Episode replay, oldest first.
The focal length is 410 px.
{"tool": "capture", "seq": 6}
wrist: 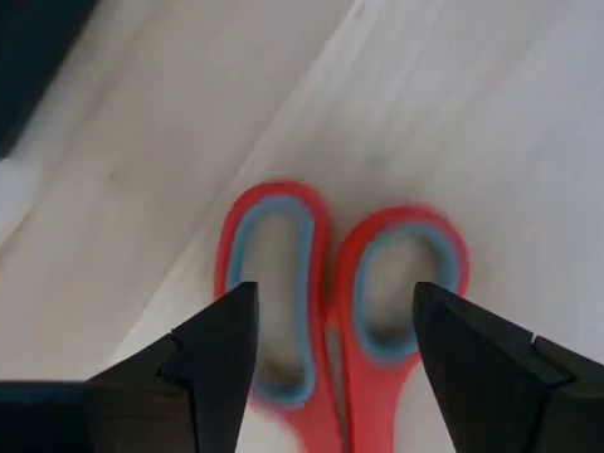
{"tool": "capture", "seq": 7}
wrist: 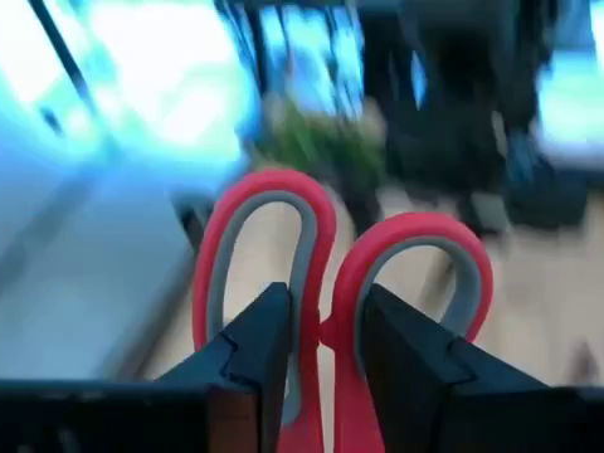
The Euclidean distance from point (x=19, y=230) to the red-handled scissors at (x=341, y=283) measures 82.3 inches.
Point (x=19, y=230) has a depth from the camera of 69.2 inches.
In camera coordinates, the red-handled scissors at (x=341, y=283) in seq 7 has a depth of 3.9 inches.
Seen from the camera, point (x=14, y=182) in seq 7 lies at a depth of 77.5 inches.
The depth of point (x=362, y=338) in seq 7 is 4.0 inches.
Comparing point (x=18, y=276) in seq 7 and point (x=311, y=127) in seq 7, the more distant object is point (x=18, y=276) in seq 7.
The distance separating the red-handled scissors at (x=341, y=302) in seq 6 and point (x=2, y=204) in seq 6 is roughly 4.3 inches.
